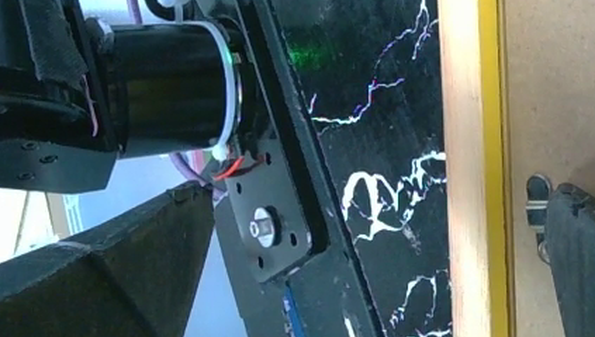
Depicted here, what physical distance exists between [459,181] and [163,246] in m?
0.080

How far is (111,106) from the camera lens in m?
0.273

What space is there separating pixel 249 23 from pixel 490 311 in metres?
0.187

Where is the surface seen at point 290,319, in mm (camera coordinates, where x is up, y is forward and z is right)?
(-73, 307, -2)

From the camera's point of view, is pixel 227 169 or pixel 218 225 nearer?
pixel 227 169

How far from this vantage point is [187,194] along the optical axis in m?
0.140

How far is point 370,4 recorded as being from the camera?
0.218 meters

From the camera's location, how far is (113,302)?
0.350 ft

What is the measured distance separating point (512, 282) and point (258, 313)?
19.8 centimetres

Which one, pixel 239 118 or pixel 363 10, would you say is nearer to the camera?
pixel 363 10

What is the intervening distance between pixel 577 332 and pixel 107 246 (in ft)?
0.293

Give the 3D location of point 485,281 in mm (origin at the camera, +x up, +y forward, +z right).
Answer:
(-31, 162, 51)

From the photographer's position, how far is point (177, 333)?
13.7 centimetres

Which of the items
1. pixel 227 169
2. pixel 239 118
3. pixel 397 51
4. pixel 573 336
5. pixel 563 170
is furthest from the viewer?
pixel 227 169

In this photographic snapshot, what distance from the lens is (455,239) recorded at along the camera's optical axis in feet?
0.554

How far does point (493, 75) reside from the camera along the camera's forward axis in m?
0.155

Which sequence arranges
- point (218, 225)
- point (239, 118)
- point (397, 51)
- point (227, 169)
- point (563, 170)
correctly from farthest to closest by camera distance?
point (218, 225), point (227, 169), point (239, 118), point (397, 51), point (563, 170)

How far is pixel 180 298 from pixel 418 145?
0.334 ft

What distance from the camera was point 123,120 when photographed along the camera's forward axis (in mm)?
276

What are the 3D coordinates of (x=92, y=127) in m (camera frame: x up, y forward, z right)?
(0.017, 0.260, -0.080)

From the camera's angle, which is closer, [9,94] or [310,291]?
[9,94]

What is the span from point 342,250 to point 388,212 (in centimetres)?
4.6

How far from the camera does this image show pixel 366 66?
0.225 m
